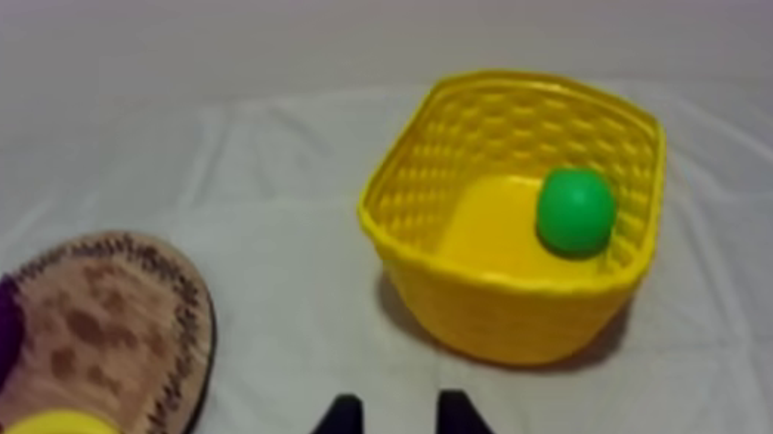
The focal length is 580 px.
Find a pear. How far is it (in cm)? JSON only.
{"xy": [577, 211], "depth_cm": 40.8}
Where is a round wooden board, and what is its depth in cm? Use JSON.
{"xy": [102, 318], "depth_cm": 43.1}
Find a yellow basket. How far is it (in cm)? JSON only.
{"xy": [501, 318], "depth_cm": 32.6}
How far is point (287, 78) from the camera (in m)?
0.607
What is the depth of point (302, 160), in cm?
54.0
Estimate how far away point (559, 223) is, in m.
0.417
